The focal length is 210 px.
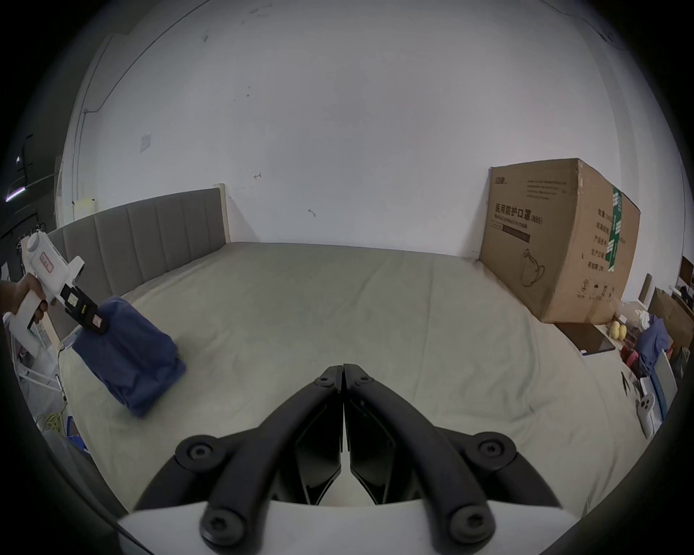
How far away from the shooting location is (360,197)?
0.981 metres

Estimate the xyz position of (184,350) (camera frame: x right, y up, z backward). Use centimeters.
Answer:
(-34.7, -15.4, -32.9)

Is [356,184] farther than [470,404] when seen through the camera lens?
Yes

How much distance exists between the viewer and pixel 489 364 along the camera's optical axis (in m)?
0.326

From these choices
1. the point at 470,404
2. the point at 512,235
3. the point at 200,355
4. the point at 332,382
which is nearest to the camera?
the point at 332,382

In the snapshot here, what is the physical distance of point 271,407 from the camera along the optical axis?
25.7 centimetres

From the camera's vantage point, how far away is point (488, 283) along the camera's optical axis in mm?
682

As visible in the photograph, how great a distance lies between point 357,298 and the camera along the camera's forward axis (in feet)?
1.850

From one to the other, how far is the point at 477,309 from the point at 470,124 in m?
0.906

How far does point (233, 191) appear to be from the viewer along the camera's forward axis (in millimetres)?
1083

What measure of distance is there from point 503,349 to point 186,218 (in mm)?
1343

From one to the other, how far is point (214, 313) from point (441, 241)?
3.373ft

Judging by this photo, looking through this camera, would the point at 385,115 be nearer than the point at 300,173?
Yes

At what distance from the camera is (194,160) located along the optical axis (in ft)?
3.375

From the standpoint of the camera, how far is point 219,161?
3.321ft

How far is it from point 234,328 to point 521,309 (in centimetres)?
82.7

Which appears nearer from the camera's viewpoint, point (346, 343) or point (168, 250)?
point (346, 343)

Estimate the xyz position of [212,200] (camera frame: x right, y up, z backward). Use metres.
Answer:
(-0.792, 0.456, -0.989)

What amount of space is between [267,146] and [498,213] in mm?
1248

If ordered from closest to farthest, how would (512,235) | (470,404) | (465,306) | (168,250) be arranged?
1. (470,404)
2. (465,306)
3. (512,235)
4. (168,250)

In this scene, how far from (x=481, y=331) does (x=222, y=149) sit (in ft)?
5.148

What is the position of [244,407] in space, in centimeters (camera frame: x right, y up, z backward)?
(-15.7, -19.7, -24.8)

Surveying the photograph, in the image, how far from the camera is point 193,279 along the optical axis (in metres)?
0.654
